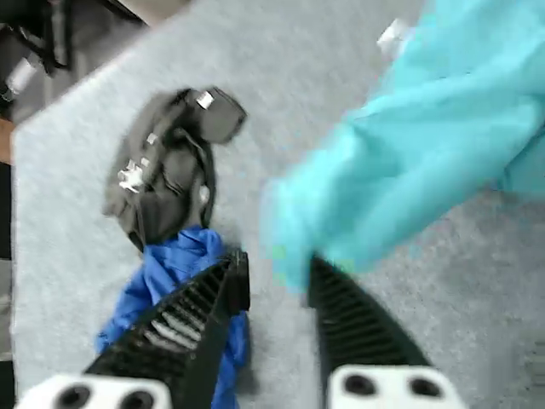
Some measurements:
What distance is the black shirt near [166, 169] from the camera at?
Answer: 404 millimetres
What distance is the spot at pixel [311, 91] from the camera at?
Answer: 384 millimetres
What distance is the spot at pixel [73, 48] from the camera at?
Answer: 1852 millimetres
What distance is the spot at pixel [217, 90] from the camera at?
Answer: 428 millimetres
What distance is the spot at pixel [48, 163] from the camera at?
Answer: 599 millimetres
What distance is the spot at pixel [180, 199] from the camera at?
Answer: 402 millimetres
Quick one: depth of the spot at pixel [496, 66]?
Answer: 132 millimetres
